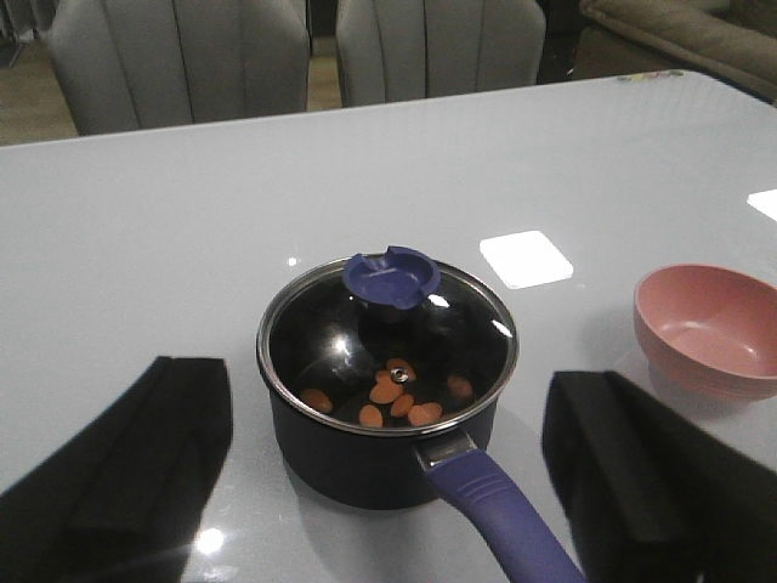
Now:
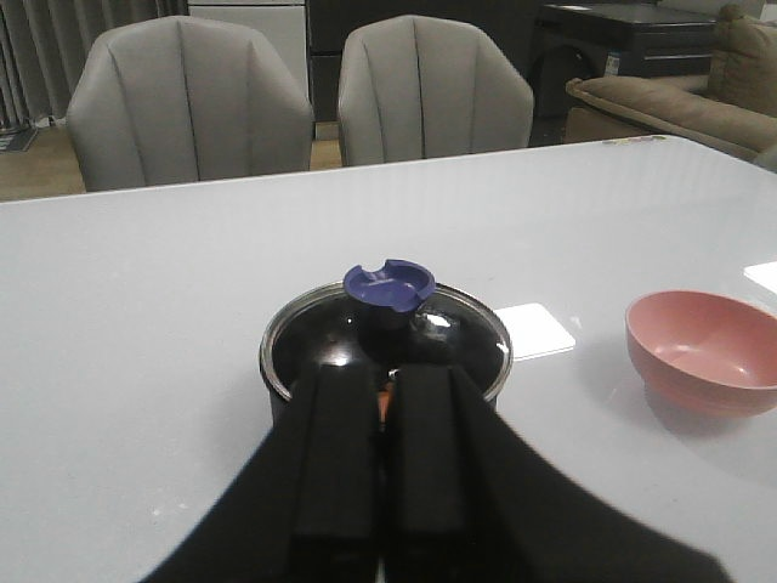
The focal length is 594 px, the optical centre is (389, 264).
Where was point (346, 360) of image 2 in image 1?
[346, 357]
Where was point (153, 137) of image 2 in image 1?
[141, 67]
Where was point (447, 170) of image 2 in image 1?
[451, 111]
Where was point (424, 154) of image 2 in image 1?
[427, 83]
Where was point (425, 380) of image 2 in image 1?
on the gripper
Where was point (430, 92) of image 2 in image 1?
[434, 16]
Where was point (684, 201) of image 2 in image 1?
[698, 148]
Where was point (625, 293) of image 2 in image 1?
[633, 256]
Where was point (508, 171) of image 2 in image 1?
[515, 113]
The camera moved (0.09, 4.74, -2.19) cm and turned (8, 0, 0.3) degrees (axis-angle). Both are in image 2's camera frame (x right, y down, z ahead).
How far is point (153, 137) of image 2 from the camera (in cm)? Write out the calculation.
In image 1: (141, 67)
Lens distortion: small
Without the rotation = (141, 67) rotated by (-8, 0, -0.3) degrees = (149, 157)
Disparity in y = 157 - 137 = 20 px
Pixels from centre = 157 - 264 = -107 px
Depth = (focal length × move down - pixels from centre × move ahead) / disparity = (594 × 4.74 - (-107) × (-2.19)) / 20 = (2815.56 - 234.33) / 20 = 2581.23 / 20 = 129.1 cm
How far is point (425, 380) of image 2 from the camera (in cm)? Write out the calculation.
In image 1: it moves with the camera, so can't triangulate
Depth by eye ≈ 10.8 cm
